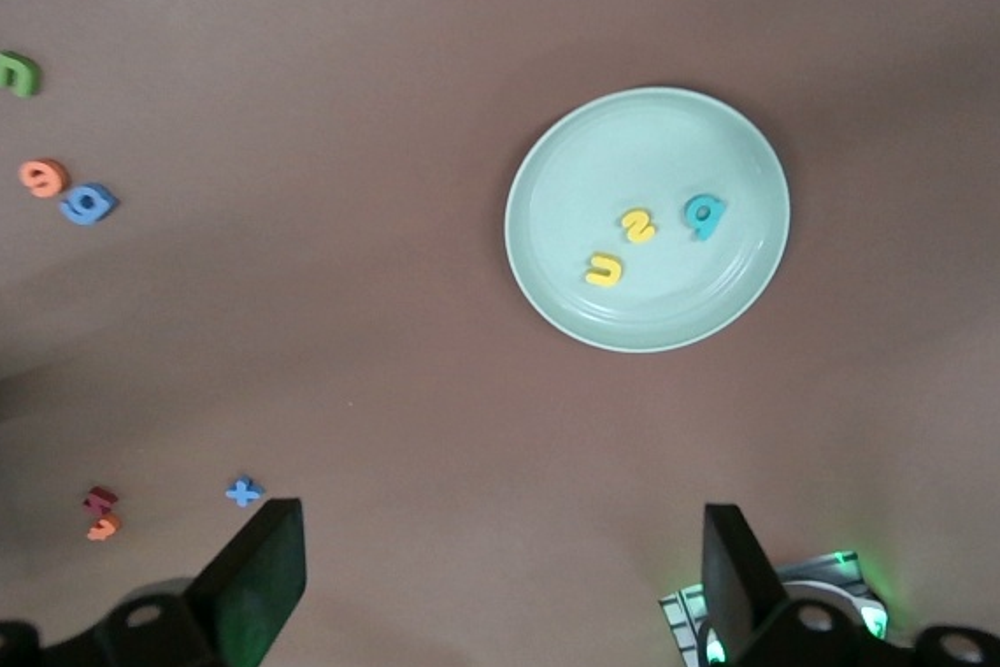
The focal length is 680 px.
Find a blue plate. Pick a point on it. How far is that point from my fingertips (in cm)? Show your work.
Where the fingertips would meet: at (510, 518), depth ≈ 16.4 cm
Blue plate: at (665, 153), depth ≈ 46.9 cm
Forward = object depth − fingertip depth = 46.9 − 16.4 = 30.5 cm
Right of the fingertips ≈ 8.7 cm
Down from the fingertips ≈ -14.1 cm
Total distance = √(forward² + right² + down²) = √(30.5² + 8.7² + (-14.1)²) = 34.7 cm
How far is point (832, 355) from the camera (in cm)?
54.6
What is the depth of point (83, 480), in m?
0.60
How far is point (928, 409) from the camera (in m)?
0.57
